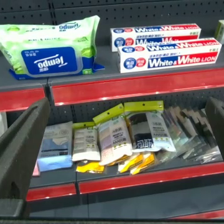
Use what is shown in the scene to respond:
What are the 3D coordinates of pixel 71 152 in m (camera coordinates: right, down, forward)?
(-0.147, 0.147, 0.740)

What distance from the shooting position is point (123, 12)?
601 mm

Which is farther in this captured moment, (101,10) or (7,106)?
(101,10)

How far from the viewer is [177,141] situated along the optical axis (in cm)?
72.8

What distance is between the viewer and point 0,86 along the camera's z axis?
1.300ft

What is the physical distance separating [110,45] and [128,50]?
4.10 inches

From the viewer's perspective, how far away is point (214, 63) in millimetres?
441

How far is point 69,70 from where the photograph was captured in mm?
402

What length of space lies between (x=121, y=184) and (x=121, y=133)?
0.563 feet

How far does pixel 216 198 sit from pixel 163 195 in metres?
0.262

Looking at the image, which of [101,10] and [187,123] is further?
[187,123]

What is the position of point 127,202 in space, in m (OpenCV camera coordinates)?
(0.070, 0.440, 1.001)

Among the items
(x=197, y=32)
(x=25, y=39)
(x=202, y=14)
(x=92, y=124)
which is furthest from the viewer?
(x=92, y=124)

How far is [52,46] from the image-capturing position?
360 mm

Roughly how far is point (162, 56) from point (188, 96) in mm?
524

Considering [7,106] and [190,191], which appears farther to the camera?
[190,191]

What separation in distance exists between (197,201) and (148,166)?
1.660ft

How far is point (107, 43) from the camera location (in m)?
0.530

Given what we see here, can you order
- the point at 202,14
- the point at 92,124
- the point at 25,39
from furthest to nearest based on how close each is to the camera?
1. the point at 92,124
2. the point at 202,14
3. the point at 25,39

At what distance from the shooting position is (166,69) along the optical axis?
42.5 cm

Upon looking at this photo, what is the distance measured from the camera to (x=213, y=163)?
0.717m

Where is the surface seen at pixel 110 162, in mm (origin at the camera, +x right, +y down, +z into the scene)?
(-6, 173, 703)

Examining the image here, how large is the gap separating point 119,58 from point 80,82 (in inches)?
3.57
